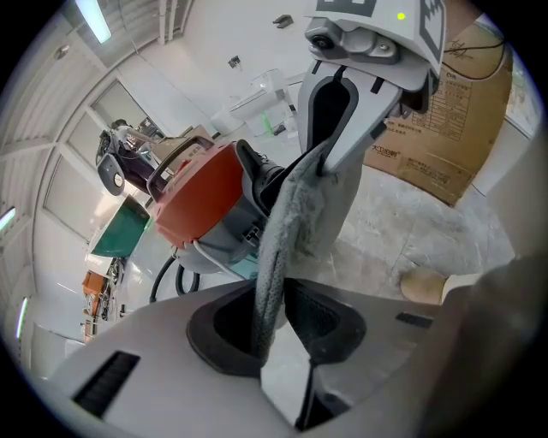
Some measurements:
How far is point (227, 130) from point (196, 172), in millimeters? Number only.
2705

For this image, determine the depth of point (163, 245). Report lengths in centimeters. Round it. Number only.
98

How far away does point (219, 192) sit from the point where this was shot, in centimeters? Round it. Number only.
15

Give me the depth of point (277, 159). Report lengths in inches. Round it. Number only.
36

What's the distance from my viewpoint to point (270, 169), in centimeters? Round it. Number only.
15

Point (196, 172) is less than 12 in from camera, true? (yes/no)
yes

